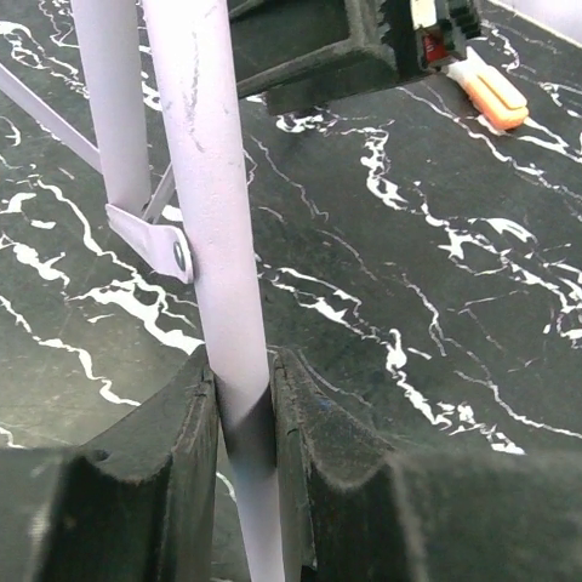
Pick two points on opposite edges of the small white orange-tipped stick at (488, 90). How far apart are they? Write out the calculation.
Real size ≈ 2.5 cm
Endpoints: (474, 103), (504, 77)
Apparent size = √((504 - 474)² + (103 - 77)²) = 40 px
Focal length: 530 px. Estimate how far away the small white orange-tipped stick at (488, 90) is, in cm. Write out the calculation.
Distance = focal length × real size / apparent size = 530 × 2.5 / 40 = 33.1 cm
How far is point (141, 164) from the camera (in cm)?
19.2
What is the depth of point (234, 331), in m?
0.110
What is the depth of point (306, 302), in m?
0.262
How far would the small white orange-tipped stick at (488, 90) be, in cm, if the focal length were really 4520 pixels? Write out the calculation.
Distance = focal length × real size / apparent size = 4520 × 2.5 / 40 = 282.5 cm
